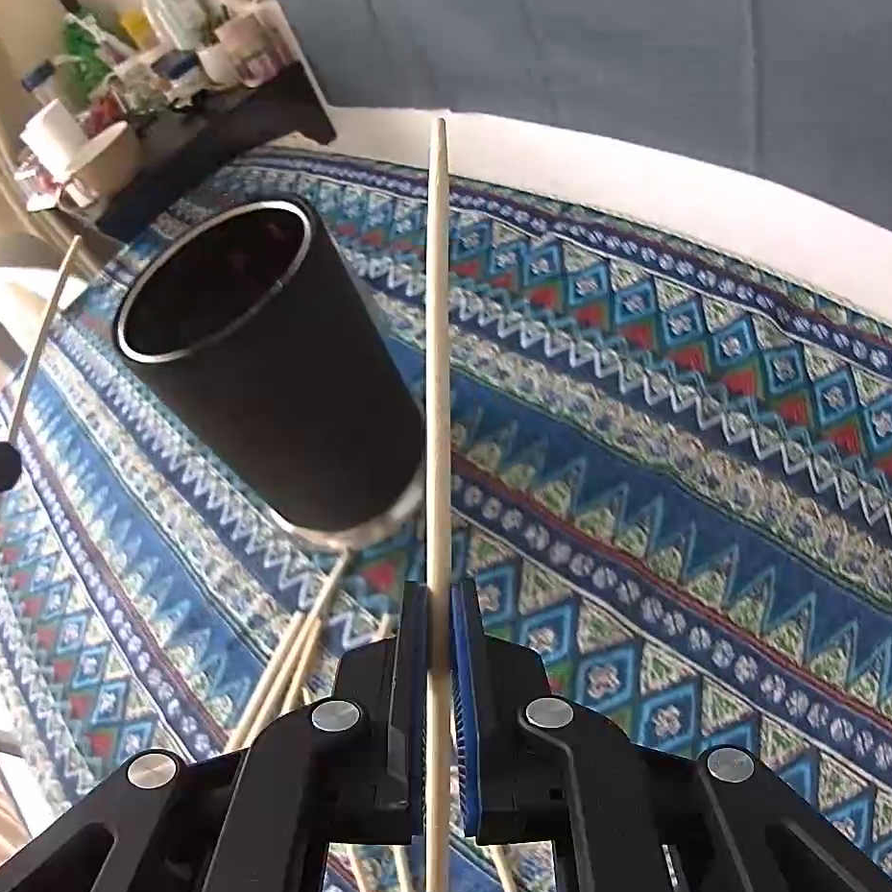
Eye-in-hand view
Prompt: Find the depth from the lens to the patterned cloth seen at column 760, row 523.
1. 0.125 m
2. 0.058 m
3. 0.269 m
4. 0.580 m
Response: 3

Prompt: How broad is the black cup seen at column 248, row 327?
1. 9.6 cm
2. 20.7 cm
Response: 1

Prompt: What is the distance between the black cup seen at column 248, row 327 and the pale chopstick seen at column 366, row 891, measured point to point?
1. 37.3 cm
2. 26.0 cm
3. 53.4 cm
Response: 2

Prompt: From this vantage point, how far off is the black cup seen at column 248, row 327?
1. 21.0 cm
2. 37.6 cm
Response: 1

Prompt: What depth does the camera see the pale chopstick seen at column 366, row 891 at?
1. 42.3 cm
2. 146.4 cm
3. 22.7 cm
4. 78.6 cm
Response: 3

